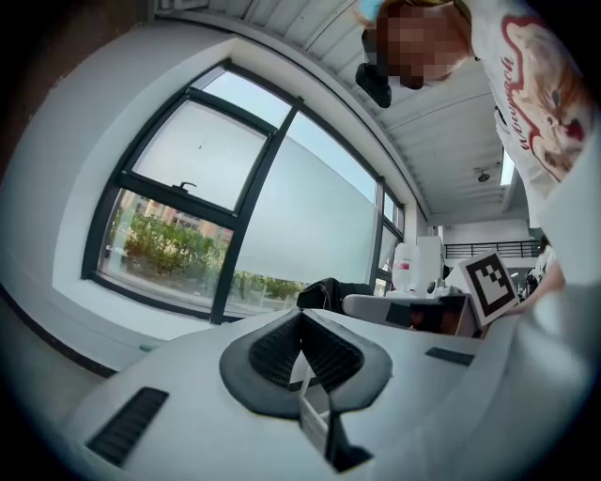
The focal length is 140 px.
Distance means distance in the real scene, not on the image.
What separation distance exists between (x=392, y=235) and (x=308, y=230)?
1886mm

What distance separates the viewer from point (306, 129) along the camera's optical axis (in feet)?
4.446

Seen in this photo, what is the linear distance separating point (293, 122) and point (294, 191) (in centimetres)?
81.3

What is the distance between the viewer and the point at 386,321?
0.117 meters

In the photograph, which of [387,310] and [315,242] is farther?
[315,242]

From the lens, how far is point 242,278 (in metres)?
0.911

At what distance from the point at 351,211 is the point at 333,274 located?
30.85 inches

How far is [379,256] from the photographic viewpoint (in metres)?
1.810

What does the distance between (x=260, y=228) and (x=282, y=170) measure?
0.546 meters

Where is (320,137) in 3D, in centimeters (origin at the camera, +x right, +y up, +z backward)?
(20.6, 118.1, -146.7)

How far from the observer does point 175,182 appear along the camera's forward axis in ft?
2.227

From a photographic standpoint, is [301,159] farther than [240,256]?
Yes

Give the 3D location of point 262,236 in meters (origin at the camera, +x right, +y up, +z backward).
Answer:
(-0.299, 0.009, -1.016)

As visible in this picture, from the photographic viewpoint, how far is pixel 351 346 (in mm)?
64

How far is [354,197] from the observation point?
1710mm

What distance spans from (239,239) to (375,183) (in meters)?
2.220

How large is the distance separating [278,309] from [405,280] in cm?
115.5

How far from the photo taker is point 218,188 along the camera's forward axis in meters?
0.839

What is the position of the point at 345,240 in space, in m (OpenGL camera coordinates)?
(0.466, -0.039, -1.540)

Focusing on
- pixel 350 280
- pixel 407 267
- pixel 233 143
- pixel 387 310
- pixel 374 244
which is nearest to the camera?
pixel 387 310

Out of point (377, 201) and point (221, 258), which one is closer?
point (221, 258)

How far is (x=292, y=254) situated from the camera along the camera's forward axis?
115.2 centimetres

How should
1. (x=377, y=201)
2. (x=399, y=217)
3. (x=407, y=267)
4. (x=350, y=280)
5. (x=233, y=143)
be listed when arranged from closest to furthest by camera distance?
(x=233, y=143) → (x=407, y=267) → (x=350, y=280) → (x=377, y=201) → (x=399, y=217)
